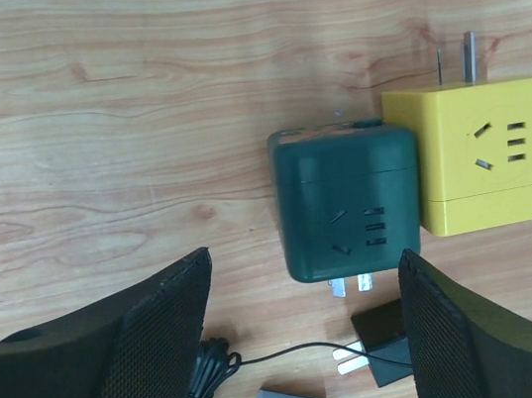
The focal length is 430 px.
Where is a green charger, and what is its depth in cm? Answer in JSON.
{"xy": [344, 164], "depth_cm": 16.1}
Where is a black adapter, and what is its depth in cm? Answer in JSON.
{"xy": [378, 323], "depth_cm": 22.7}
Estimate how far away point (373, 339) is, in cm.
21.7
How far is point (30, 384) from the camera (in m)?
0.057
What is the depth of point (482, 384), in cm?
6.9
